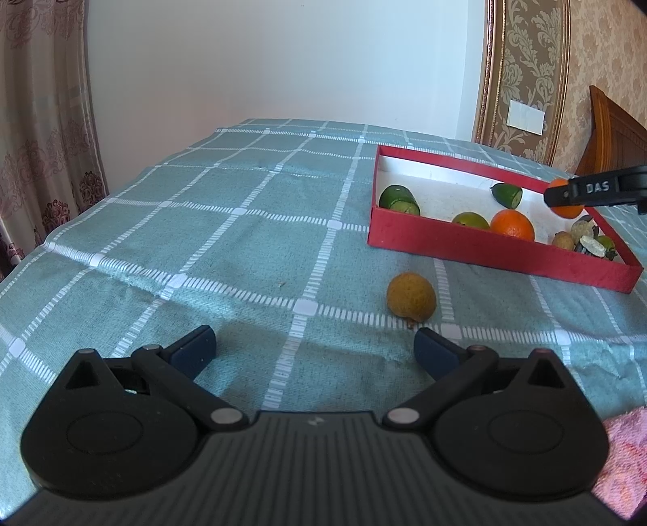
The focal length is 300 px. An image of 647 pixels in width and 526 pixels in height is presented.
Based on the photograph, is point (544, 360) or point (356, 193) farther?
point (356, 193)

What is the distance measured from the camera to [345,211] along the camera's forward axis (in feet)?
0.909

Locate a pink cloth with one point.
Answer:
[625,457]

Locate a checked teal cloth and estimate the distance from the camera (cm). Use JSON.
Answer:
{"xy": [202, 227], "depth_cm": 24.5}

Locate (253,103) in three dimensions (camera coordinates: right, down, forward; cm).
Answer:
(-17.7, -43.6, 76.6)

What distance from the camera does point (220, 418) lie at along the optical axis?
0.060m

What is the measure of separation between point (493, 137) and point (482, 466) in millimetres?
987

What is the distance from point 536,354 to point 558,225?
322 mm

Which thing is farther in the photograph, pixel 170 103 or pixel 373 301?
pixel 170 103

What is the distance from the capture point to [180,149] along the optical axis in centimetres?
81.5

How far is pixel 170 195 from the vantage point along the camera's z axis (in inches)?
11.85

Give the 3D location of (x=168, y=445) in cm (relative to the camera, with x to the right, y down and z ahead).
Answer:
(-3.0, 3.8, 4.6)

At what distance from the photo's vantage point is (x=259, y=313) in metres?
0.168

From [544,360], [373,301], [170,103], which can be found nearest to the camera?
[544,360]

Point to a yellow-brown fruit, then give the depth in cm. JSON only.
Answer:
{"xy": [411, 297], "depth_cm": 15.6}

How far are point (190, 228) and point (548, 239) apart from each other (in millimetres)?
363

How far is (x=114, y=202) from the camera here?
289mm

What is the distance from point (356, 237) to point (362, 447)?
0.199m

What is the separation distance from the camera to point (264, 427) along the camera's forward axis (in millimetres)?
57

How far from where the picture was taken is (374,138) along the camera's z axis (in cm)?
52.0
